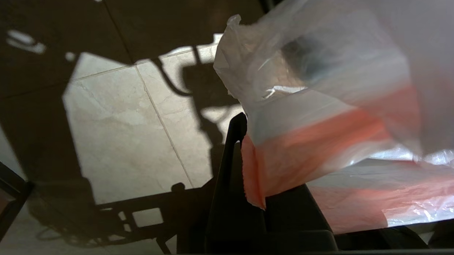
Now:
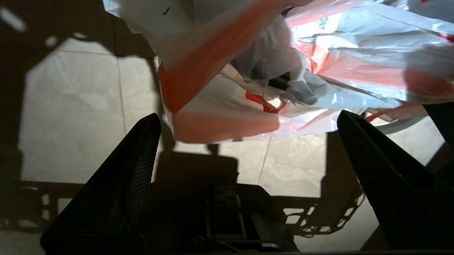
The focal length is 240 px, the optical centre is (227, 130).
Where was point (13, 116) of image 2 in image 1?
[67, 153]
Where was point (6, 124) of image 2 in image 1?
[65, 161]
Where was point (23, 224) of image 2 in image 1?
[112, 239]
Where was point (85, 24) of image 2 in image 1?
[92, 43]
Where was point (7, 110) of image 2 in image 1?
[60, 149]
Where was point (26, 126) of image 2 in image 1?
[81, 158]
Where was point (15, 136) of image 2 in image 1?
[76, 169]
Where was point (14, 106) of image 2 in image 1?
[64, 143]
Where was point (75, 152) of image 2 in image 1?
[131, 170]
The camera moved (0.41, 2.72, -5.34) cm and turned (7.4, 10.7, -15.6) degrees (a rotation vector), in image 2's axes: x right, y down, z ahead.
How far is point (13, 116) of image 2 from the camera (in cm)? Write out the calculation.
In image 1: (67, 153)
Lens distortion: small
Without the rotation = (67, 153) rotated by (-7.4, -10.7, 15.6) degrees = (-15, 132)
Parallax in x = -15 - 13 = -28 px
Pixels from centre = -15 - 227 = -242 px
Depth = (focal length * move right - pixels from centre * move ahead) / parallax = (240 * 0.41 - (-242) * (-5.34)) / (-28) = (98.4 - 1292.28) / (-28) = -1193.88 / (-28) = 42.6 cm
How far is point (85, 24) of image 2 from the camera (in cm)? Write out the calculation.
In image 1: (92, 43)
Lens distortion: small
Without the rotation = (92, 43) rotated by (-7.4, -10.7, 15.6) degrees = (63, 27)
Parallax in x = 63 - 85 = -22 px
Pixels from centre = 63 - 227 = -164 px
Depth = (focal length * move right - pixels from centre * move ahead) / parallax = (240 * 0.41 - (-164) * (-5.34)) / (-22) = (98.4 - 875.76) / (-22) = -777.36 / (-22) = 35.3 cm
